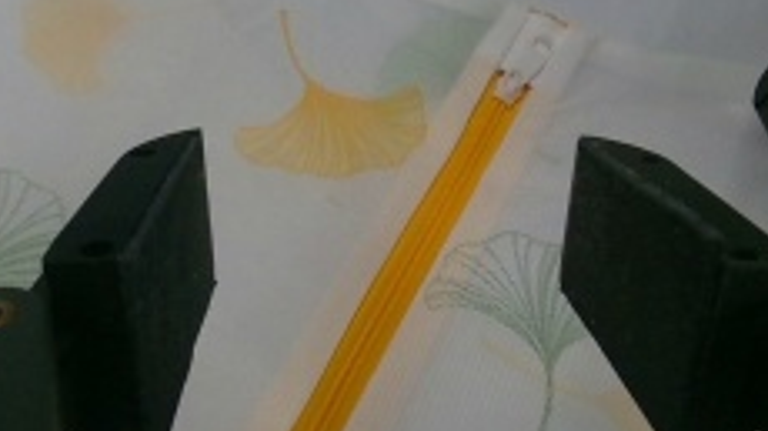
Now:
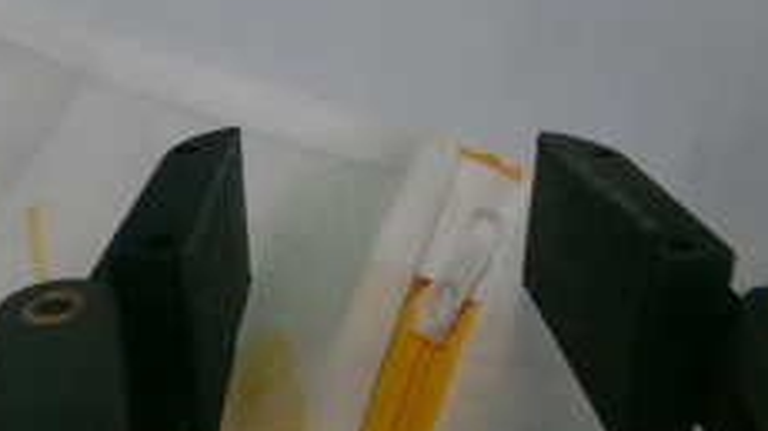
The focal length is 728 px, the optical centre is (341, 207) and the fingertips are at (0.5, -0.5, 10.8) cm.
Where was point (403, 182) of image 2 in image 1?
[488, 30]
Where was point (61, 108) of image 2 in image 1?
out of view
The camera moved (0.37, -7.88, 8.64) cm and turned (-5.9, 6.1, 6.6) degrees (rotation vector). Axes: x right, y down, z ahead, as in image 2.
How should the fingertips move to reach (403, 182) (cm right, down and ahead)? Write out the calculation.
Same point in image 1: (488, 30)
Lens distortion: small
Corrected for the turn = (488, 30) rotated by (5.9, -6.1, -6.6) degrees = (386, -60)
Disparity in y = -60 - 182 = -242 px
Pixels from centre = -60 - 207 = -267 px
Depth = (focal length * move down - pixels from centre * move ahead) / disparity = (728 * (-7.88) - (-267) * 8.64) / (-242) = (-5736.64 - (-2306.88)) / (-242) = -3429.76 / (-242) = 14.2 cm
Right of the camera = (x - centre x) * depth / focal length = (403 - 341) * 14.2 / 728 = 1.2 cm
Down from the camera = (y - centre y) * depth / focal length = (182 - 207) * 14.2 / 728 = -0.5 cm
From the fingertips = (right, down, depth) - fingertips = (1.2, -0.5, 14.2) - (0.5, -0.5, 10.8) = (0.7, 0.0, 3.4) cm
Would the fingertips close on that exact spot? no
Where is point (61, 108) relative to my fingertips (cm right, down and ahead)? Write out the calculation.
Same point in image 1: out of view, so can't triangulate
Depth: about 13.7 cm
Right of the camera = (x - centre x) * depth / focal length = (61 - 341) * 13.7 / 728 = -5.3 cm
Down from the camera = (y - centre y) * depth / focal length = (108 - 207) * 13.7 / 728 = -1.9 cm
From the fingertips = (right, down, depth) - fingertips = (-5.3, -1.9, 13.7) - (0.5, -0.5, 10.8) = (-5.8, -1.4, 2.9) cm
Would the fingertips close on that exact spot? no
